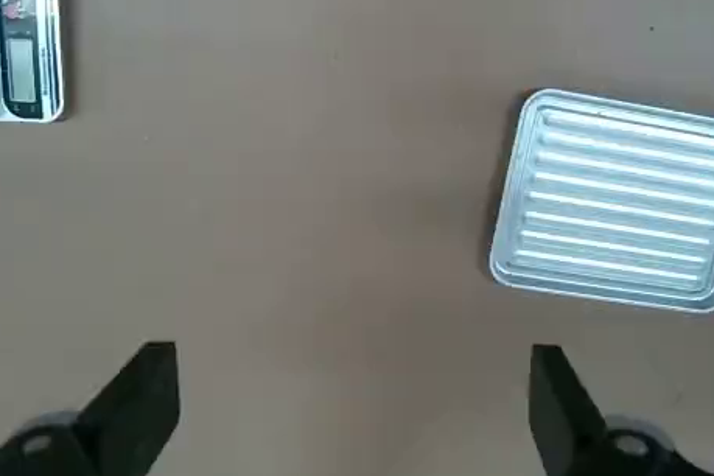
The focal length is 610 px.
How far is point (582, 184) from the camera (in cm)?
59.1
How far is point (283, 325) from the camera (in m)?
0.61
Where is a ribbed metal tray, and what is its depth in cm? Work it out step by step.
Position in the image: (627, 203)
Opposite edges: (612, 299), (647, 108)
Size in the image = √((647 - 612)² + (299 - 108)²) = 194 px
Physical size ≈ 19.7 cm
Distance = focal length × physical size / size in the image = 610 × 19.7 / 194 = 61.9 cm
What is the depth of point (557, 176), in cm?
58.2
